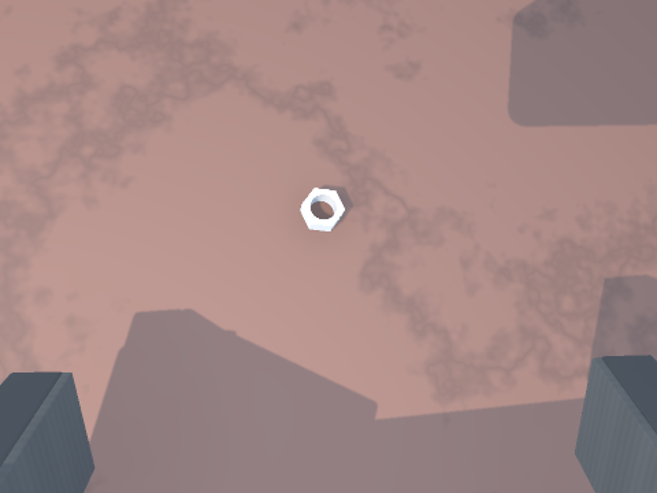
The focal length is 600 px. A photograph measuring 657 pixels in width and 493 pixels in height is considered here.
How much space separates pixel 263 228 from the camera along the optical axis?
156 millimetres

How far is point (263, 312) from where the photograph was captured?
0.491ft

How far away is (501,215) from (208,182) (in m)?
0.080

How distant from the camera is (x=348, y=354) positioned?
150mm

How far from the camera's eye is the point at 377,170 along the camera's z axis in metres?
0.164

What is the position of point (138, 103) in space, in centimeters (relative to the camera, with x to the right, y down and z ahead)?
(-5.0, -3.8, 16.0)

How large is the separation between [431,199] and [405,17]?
0.058 meters

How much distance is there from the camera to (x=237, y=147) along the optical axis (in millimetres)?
161

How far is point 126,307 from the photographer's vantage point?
0.478 ft

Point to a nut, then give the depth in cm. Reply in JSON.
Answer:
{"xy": [329, 199], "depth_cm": 15.7}

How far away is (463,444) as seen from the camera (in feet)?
0.484

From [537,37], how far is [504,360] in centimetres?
10.0

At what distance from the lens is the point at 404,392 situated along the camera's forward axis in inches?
5.87

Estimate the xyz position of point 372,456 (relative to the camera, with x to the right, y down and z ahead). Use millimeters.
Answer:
(11, 50, 144)

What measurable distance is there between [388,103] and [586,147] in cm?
6.0
